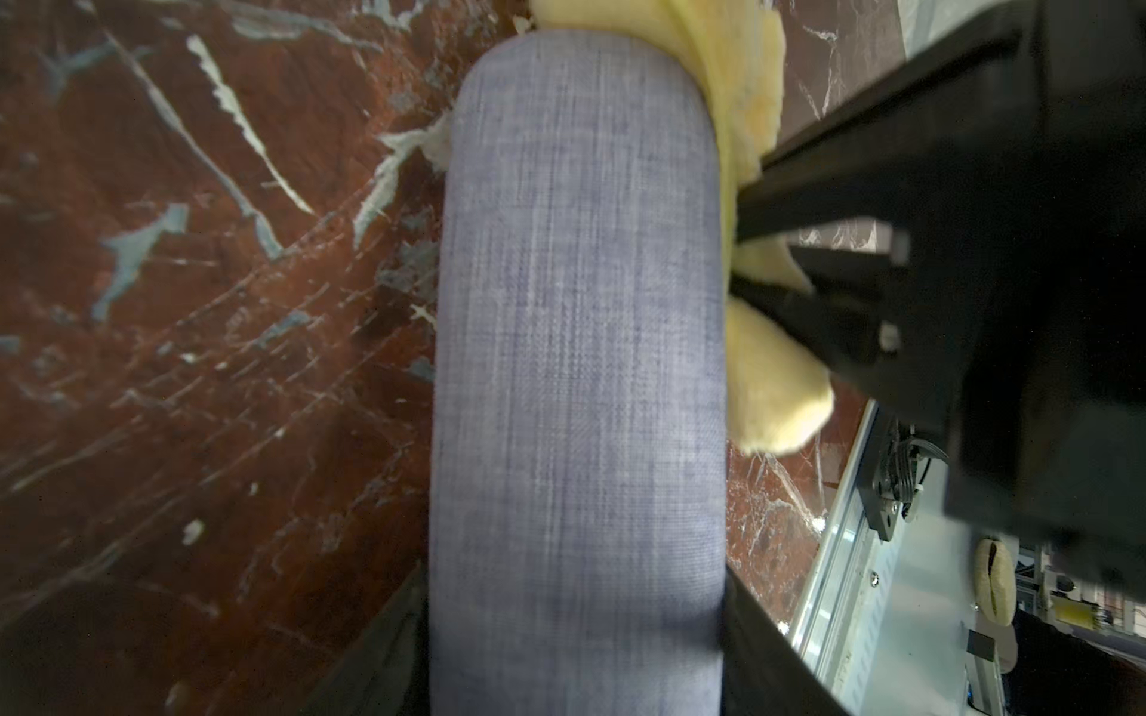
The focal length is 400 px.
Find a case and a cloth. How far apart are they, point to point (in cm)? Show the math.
Case: pixel (576, 372), depth ≈ 7.1 cm
Cloth: pixel (769, 384), depth ≈ 10.7 cm
Difference across the image ≈ 5.2 cm
Depth difference = 10.7 − 7.1 = 3.6 cm
Straight-line distance = √(difference across the image² + depth difference²) = √(5.2² + 3.6²) = 6.3 cm
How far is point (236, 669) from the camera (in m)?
0.077
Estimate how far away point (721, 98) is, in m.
0.088
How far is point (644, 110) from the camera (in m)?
0.081
